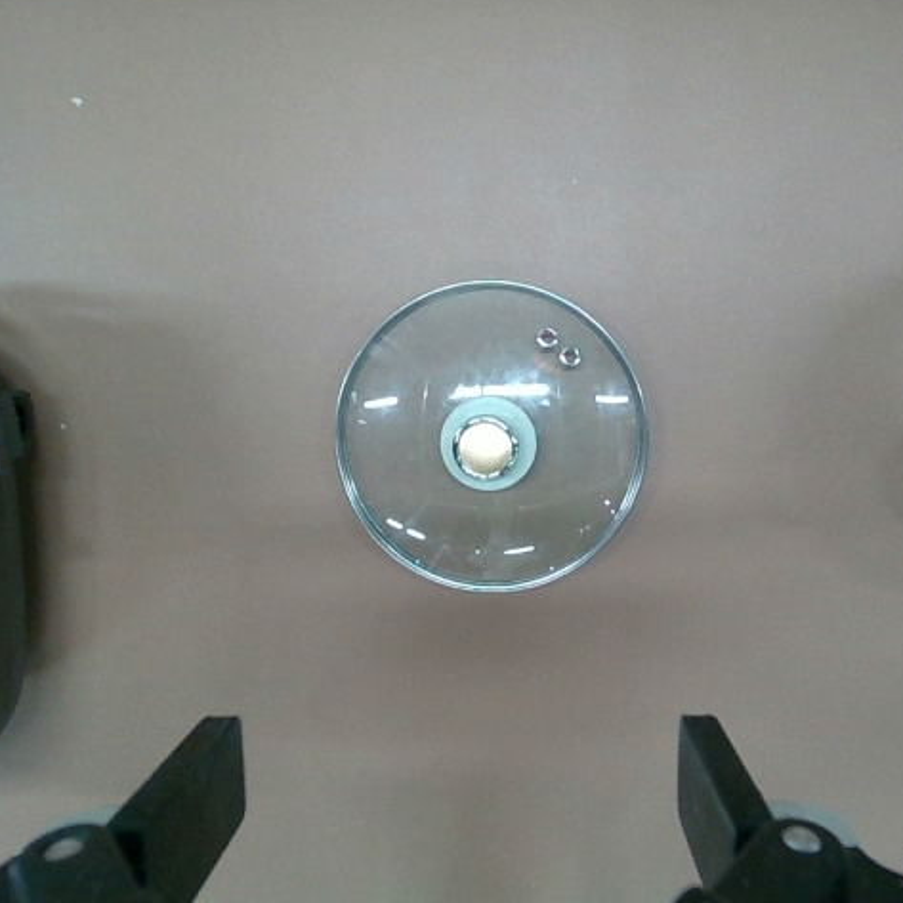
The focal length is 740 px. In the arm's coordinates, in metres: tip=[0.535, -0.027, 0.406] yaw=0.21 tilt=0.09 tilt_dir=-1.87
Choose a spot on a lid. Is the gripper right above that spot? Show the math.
Lid: pixel (493, 424)
Going straight down, the gripper lands at: (519, 451)
Offset right in the image ≈ -0.018 m
Offset up in the image ≈ 0.020 m
Image right, in the arm's axes = (cos(yaw), sin(yaw)) = (cos(0.21), sin(0.21)) = (0.978, 0.208)
Image up, in the arm's axes = (-sin(yaw), cos(yaw)) = (-0.208, 0.978)
Move = offset right × image right + offset up × image up = -0.018 × (0.978, 0.208) + 0.020 × (-0.208, 0.978) = (-0.022, 0.016) m
Goal = tip + move = (0.535, -0.027) + (-0.022, 0.016) = (0.513, -0.011) m
Distance to move = √((-0.022)² + 0.016²) = 0.027 m
Lined up (within 0.02 m)? 0.027 ≥ 0.02, so no
